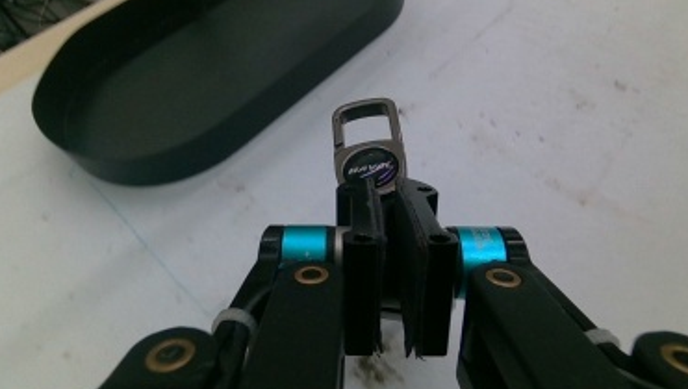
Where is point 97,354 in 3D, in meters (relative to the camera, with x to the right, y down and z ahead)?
(-0.124, 0.081, 0.201)

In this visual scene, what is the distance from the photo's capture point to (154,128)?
0.898 feet

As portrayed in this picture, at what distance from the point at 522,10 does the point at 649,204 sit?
17.7 cm

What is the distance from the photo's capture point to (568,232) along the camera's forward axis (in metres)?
0.214

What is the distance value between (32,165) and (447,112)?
27.9cm

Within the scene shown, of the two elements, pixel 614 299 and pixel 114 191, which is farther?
pixel 114 191

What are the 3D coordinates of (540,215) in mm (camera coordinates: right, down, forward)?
(108, 12, 221)

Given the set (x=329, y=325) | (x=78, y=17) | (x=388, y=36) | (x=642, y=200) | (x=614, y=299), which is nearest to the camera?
(x=329, y=325)

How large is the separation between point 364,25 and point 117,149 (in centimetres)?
18.8

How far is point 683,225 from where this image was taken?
0.693ft

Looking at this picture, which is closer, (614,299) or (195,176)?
(614,299)

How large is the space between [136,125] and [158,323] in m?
0.143

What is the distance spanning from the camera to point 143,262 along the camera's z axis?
0.225m

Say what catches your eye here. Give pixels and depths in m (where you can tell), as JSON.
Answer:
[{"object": "key ring", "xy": [369, 152]}, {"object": "black tray", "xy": [221, 62], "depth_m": 0.304}]

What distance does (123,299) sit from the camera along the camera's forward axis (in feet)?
0.706

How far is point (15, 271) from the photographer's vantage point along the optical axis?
228mm

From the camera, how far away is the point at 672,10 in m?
0.297

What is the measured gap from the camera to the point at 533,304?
63mm
